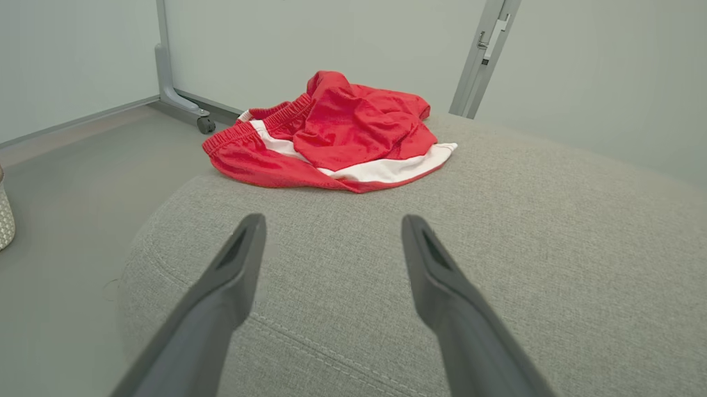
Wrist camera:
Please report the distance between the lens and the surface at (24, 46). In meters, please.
~0.701 meters
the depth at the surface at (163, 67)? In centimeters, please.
~108.7 centimeters
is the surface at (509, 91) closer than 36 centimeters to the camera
no
